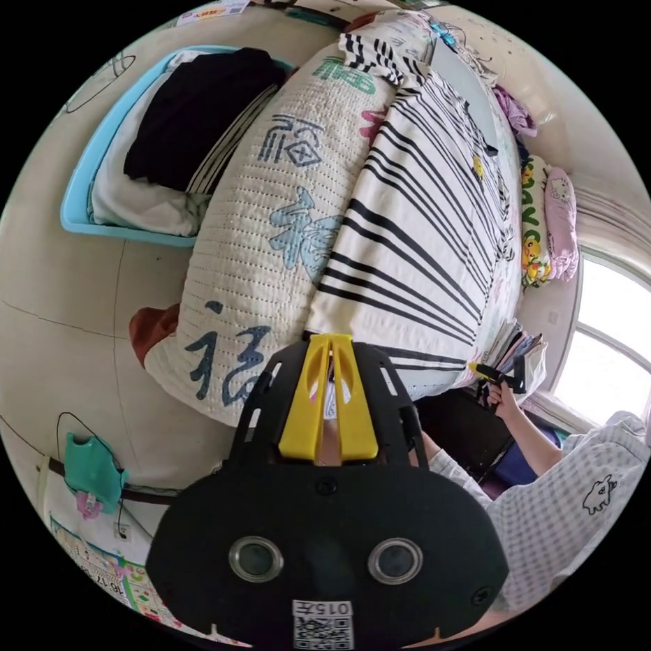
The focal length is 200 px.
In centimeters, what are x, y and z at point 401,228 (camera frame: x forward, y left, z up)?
(19.6, -8.4, 10.9)

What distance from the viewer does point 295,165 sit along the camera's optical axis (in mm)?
140

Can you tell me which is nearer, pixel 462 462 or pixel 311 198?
pixel 311 198

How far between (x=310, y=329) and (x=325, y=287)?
0.040 metres

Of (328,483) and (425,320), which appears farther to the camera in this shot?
(425,320)

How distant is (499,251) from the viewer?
467 mm

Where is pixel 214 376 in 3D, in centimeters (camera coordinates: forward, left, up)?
(15.7, 10.0, -4.5)

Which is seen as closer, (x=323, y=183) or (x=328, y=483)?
(x=328, y=483)

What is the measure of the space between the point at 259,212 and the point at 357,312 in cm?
12.9

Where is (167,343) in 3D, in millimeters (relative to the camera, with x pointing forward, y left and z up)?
(198, 196, -20)

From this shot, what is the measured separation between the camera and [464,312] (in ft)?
1.142

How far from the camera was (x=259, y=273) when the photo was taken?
0.151m

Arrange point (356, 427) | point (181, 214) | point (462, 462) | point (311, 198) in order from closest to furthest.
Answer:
point (356, 427) → point (311, 198) → point (181, 214) → point (462, 462)

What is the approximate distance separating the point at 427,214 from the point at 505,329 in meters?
1.012

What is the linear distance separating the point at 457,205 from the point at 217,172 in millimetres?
416

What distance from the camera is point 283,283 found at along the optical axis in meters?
0.163

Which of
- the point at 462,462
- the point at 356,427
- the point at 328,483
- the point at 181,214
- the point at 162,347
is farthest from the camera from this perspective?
the point at 462,462

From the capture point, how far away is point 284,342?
6.77 inches

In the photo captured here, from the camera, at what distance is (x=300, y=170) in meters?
0.142

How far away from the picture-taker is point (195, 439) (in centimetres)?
60.4

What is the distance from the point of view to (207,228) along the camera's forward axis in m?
0.148

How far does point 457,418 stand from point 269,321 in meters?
1.389

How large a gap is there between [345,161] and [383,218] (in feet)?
0.243
